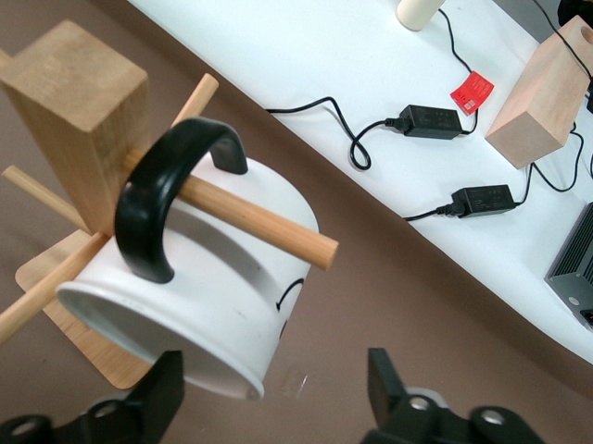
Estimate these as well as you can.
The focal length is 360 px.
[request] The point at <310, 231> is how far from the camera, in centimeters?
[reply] 11 centimeters from the camera.
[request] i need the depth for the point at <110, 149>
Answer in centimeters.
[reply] I'd say 11 centimeters.
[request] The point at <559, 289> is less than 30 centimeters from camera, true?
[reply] No
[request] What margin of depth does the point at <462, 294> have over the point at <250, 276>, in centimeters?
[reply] Close to 40 centimeters.
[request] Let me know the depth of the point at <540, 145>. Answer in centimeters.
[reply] Roughly 63 centimeters from the viewpoint.
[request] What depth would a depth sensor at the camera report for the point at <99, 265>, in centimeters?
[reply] Depth: 13 centimeters.
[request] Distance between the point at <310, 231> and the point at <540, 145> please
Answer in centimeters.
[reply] Somewhere around 69 centimeters.
